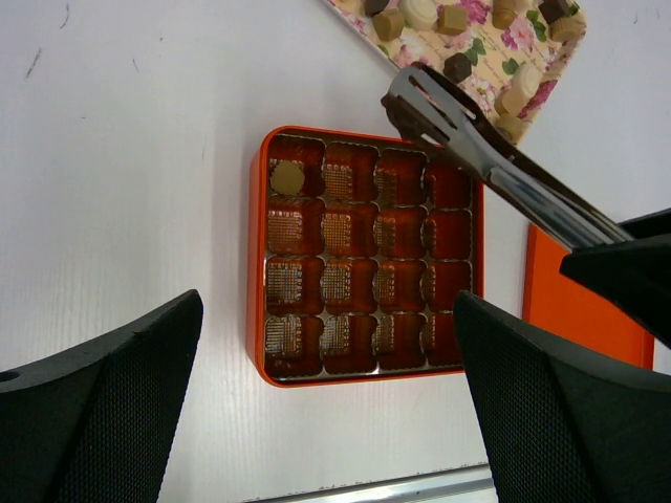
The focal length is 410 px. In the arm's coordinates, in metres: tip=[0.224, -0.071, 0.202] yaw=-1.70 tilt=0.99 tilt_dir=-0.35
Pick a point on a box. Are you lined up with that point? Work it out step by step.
Box: at (257, 314)
Going straight down, the gripper lands at: (264, 295)
Gap right in the picture: about -0.004 m
Gap up in the picture: about -0.013 m
Picture right, in the arm's axes = (cos(yaw), sin(yaw)) = (cos(-1.70), sin(-1.70)) = (-0.129, -0.992)
Picture up, in the arm's axes = (-sin(yaw), cos(yaw)) = (0.992, -0.129)
Move = gap right * picture right + gap up * picture up = -0.004 * (-0.129, -0.992) + (-0.013) * (0.992, -0.129) = (-0.012, 0.006) m
Target = tip + move = (0.224, -0.071) + (-0.012, 0.006) = (0.212, -0.065) m
Length of the move = sqrt((-0.012)^2 + 0.006^2) = 0.013 m
Lined up (within 0.02 m)? 0.013 < 0.02, so yes
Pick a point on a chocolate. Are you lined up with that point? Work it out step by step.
Chocolate: at (454, 18)
Going straight down, the gripper lands at: (264, 295)
Gap right in the picture: about 0.173 m
Gap up in the picture: about 0.250 m
Picture right, in the arm's axes = (cos(yaw), sin(yaw)) = (cos(-1.70), sin(-1.70)) = (-0.129, -0.992)
Picture up, in the arm's axes = (-sin(yaw), cos(yaw)) = (0.992, -0.129)
Move = gap right * picture right + gap up * picture up = 0.173 * (-0.129, -0.992) + 0.250 * (0.992, -0.129) = (0.226, -0.204) m
Target = tip + move = (0.224, -0.071) + (0.226, -0.204) = (0.450, -0.275) m
Length of the move = sqrt(0.226^2 + (-0.204)^2) = 0.304 m
Lined up (within 0.02 m)? 0.304 >= 0.02, so no
